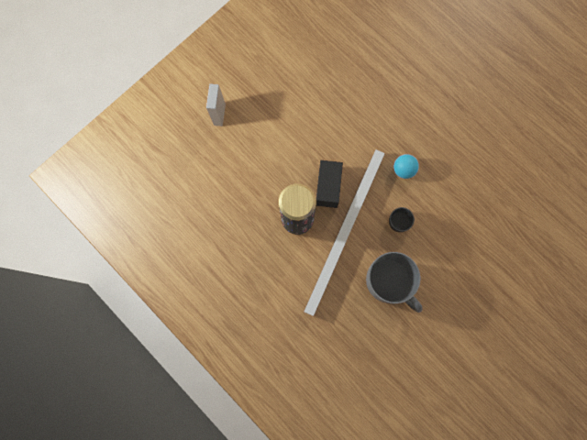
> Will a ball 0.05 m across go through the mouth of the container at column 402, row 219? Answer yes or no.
no
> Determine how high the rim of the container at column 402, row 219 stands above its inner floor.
0.02 m
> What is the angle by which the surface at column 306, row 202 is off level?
0°
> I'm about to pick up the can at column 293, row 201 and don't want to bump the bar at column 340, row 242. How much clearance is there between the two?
0.04 m
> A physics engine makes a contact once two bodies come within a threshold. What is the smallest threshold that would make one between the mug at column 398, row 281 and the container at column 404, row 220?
0.04 m
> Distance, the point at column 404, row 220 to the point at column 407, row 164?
0.09 m
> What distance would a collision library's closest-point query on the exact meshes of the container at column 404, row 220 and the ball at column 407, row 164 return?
0.05 m
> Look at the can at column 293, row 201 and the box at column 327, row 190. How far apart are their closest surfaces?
0.01 m
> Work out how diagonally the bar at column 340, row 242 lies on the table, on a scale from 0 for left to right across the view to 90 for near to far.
66°
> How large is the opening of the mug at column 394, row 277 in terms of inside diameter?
0.07 m
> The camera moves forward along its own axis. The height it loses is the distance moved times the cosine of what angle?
11°
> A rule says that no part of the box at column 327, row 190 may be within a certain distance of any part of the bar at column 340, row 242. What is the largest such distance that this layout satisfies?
0.02 m
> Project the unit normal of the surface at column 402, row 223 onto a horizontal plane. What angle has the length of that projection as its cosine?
89°
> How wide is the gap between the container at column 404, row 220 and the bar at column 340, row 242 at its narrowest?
0.05 m
